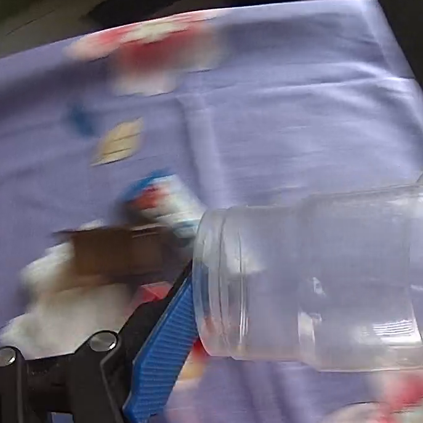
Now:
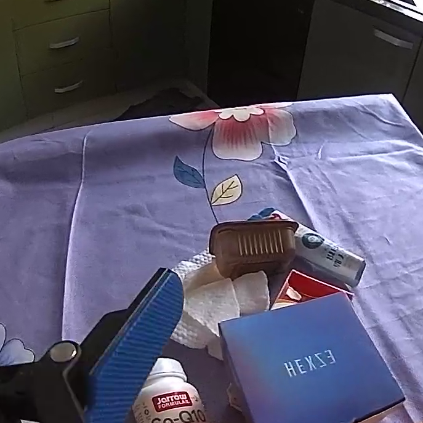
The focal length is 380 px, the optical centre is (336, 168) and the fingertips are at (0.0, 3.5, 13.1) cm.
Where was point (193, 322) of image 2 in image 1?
[47, 340]
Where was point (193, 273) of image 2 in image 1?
[57, 271]
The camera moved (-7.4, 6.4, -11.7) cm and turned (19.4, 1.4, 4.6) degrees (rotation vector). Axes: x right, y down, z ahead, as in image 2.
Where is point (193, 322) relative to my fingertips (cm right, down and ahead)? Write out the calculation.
Match in image 1: (47, 340)
Lens distortion: too large to triangulate
Depth by eye ≈ 22.8 cm
Right of the camera ≈ -9.7 cm
Down from the camera ≈ 10.4 cm
From the fingertips = (right, down, depth) − fingertips = (-9.7, 10.4, 22.8) − (0.0, 3.5, 13.1) = (-9.7, 6.9, 9.7) cm
Would closing now pinch that exact spot? no
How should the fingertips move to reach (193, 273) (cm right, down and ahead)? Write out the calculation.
Match in image 1: (57, 271)
Lens distortion: too large to triangulate
Depth by eye ≈ 28.1 cm
Right of the camera ≈ -11.6 cm
Down from the camera ≈ 8.5 cm
From the fingertips = (right, down, depth) − fingertips = (-11.6, 8.5, 28.1) − (0.0, 3.5, 13.1) = (-11.6, 5.0, 15.0) cm
Would closing now pinch that exact spot? no
